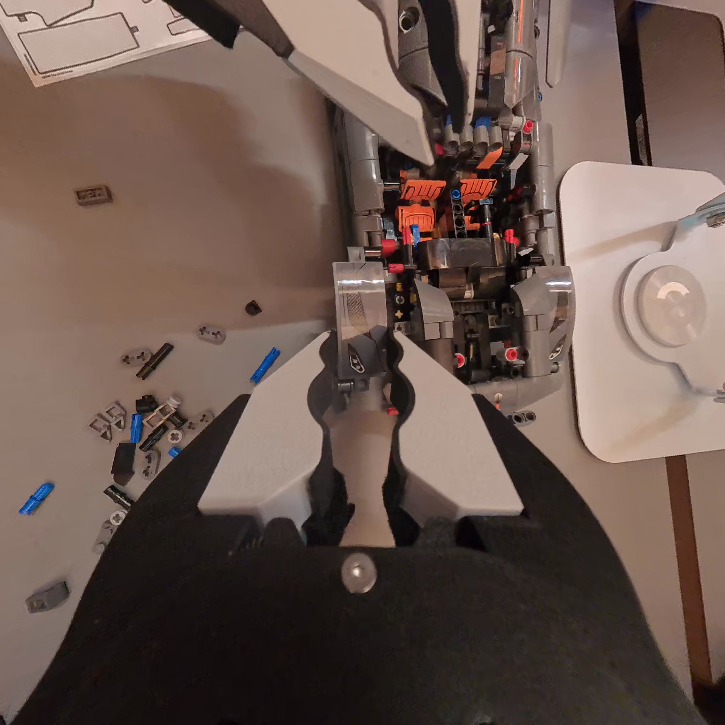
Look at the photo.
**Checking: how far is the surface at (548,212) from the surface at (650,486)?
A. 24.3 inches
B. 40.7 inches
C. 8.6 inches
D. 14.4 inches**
C

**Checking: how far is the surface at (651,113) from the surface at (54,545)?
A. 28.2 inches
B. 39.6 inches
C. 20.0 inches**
C

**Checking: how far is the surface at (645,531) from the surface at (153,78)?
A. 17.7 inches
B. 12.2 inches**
A

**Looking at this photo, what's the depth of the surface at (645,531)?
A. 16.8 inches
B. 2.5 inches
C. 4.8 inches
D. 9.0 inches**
D

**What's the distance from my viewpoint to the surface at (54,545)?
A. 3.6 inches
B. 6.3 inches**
B

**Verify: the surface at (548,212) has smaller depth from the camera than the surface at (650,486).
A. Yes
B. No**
A

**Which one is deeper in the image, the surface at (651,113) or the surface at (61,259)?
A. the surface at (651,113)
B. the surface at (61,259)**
A

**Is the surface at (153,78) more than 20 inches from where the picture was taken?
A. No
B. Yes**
A

